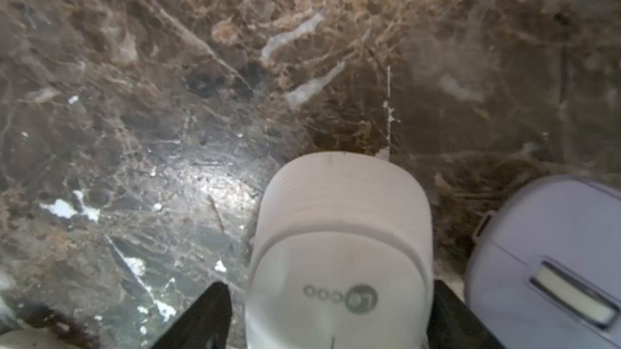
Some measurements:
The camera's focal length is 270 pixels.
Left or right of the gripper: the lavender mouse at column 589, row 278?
Right, judging by the image.
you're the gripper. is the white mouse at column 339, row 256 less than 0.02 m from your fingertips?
No.
